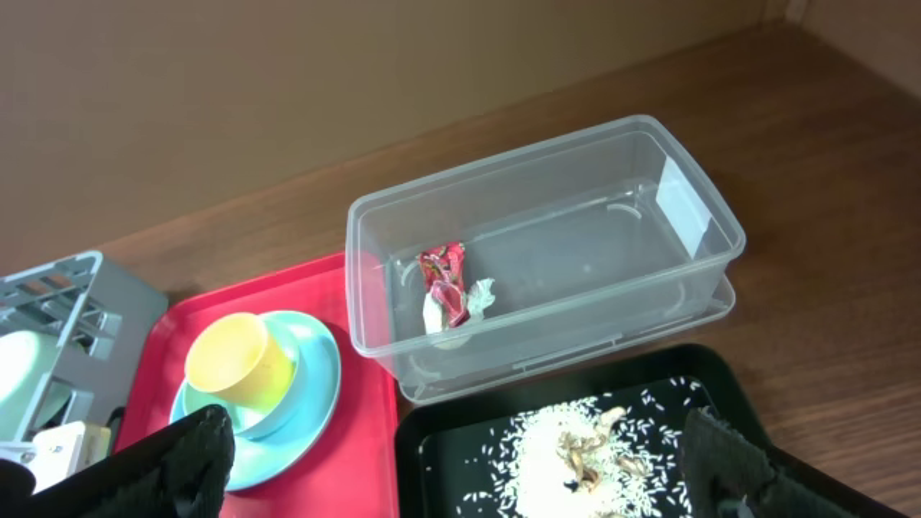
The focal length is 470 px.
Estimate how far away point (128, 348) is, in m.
0.515
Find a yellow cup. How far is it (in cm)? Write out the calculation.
Location: (238, 364)
Opposite edges: (195, 341), (291, 376)
Size in pixels = √((291 − 195)² + (376 − 341)²) = 102 px
Real size ≈ 9.2 cm
Depth = focal length × real size / size in pixels = 470 × 9.2 / 102 = 42.4 cm
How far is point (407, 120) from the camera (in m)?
0.669
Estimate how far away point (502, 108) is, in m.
0.681
